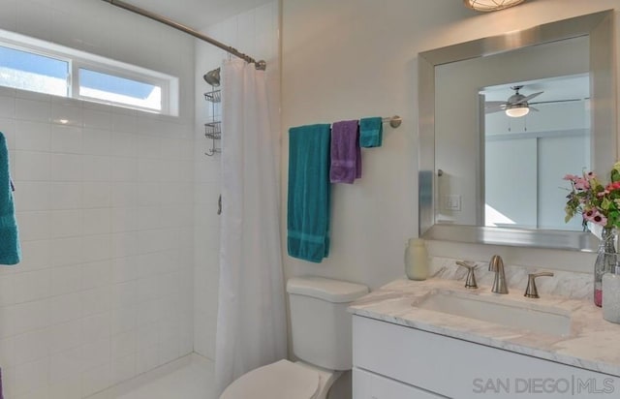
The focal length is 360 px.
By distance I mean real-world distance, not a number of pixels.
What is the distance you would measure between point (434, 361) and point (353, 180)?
91 cm

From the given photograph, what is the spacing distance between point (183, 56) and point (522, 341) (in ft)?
8.57

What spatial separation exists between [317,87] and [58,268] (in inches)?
68.4

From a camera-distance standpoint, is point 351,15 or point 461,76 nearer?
point 461,76

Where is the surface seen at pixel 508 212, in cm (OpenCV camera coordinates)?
(80, 5, 144)

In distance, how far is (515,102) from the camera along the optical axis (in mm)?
1431

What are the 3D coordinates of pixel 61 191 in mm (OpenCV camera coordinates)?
(-1367, -45, 1965)

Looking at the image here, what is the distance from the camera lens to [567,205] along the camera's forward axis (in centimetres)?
127

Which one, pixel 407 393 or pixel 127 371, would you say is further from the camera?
pixel 127 371

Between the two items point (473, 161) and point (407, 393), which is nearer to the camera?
point (407, 393)

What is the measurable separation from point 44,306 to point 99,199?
0.63 meters

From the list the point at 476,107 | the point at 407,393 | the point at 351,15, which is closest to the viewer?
the point at 407,393

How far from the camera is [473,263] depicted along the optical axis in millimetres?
1493

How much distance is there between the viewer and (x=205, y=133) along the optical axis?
2557mm

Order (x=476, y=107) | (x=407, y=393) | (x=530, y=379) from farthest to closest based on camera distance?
(x=476, y=107) → (x=407, y=393) → (x=530, y=379)

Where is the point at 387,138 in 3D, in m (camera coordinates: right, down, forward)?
(0.37, -0.30, 1.73)

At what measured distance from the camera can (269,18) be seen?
219 centimetres

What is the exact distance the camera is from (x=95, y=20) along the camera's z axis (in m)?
2.11

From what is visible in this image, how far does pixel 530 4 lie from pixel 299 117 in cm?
118

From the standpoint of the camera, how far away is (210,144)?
8.33 ft

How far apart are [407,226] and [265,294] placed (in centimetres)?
88

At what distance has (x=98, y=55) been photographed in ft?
6.98

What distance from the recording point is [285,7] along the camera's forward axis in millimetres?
2119
